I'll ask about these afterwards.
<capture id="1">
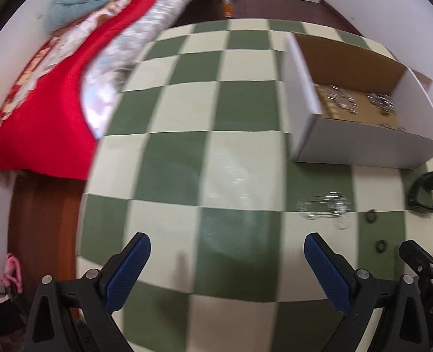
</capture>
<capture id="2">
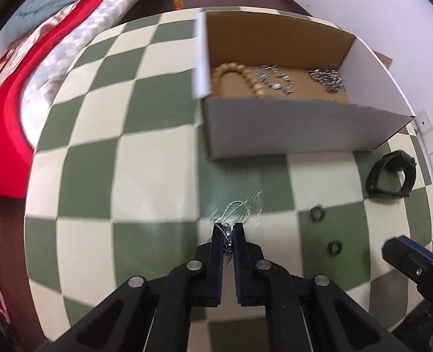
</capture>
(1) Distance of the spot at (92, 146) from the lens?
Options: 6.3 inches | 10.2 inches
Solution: 6.3 inches
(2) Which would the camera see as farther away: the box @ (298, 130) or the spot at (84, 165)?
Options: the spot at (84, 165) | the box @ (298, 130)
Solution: the spot at (84, 165)
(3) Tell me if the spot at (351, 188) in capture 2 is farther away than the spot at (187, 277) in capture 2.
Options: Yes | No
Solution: Yes
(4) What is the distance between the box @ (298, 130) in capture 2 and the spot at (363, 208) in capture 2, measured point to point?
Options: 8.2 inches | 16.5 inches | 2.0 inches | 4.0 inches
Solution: 4.0 inches
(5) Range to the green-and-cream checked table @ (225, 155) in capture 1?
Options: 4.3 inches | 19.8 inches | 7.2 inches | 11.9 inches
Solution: 7.2 inches
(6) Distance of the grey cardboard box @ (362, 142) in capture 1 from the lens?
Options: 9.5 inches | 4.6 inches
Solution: 4.6 inches
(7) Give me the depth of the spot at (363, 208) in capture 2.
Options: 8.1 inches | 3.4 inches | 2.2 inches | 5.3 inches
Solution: 5.3 inches
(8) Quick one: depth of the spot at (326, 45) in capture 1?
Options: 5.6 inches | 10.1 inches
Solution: 5.6 inches
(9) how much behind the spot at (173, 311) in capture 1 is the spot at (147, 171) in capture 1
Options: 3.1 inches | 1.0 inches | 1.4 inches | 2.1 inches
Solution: 2.1 inches
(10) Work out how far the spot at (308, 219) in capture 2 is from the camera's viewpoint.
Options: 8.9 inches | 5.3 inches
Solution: 5.3 inches
